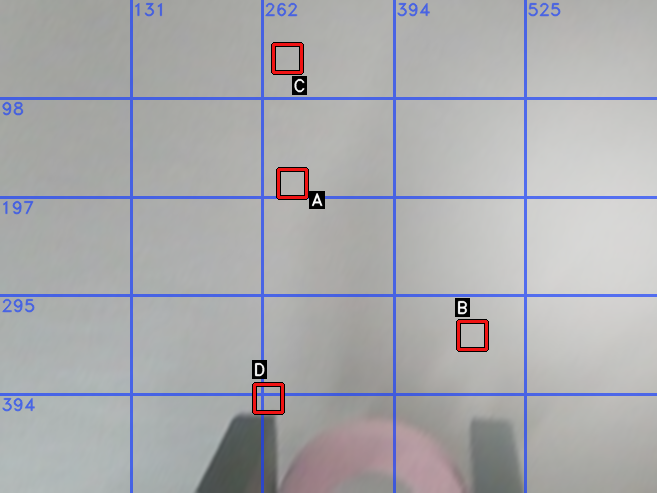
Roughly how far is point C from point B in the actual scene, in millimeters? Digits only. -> 66
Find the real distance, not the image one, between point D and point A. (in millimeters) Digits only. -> 43
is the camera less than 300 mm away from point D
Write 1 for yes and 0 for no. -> 1
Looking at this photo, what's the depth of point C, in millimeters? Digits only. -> 184
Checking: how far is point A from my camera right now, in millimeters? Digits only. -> 187
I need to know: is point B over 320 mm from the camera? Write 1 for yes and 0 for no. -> 0
